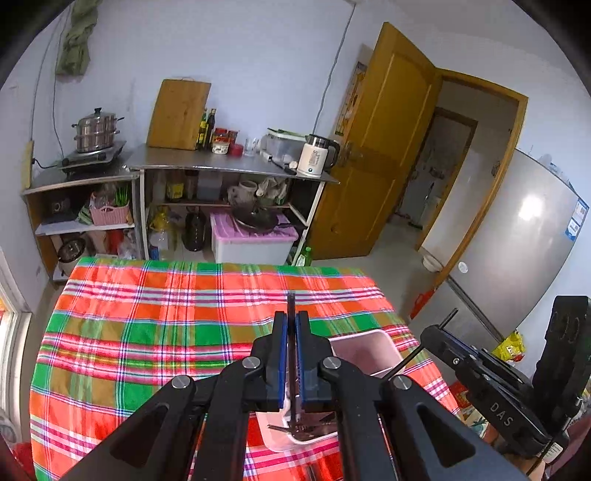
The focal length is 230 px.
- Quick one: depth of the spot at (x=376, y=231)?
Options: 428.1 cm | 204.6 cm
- 204.6 cm
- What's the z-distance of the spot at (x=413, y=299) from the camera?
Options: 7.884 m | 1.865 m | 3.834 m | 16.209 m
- 1.865 m
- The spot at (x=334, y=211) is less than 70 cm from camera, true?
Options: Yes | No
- No
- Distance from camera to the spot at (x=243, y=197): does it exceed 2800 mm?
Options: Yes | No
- No
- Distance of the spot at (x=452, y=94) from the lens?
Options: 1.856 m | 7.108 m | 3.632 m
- 1.856 m
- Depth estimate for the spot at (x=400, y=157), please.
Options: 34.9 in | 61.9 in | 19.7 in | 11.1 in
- 61.9 in
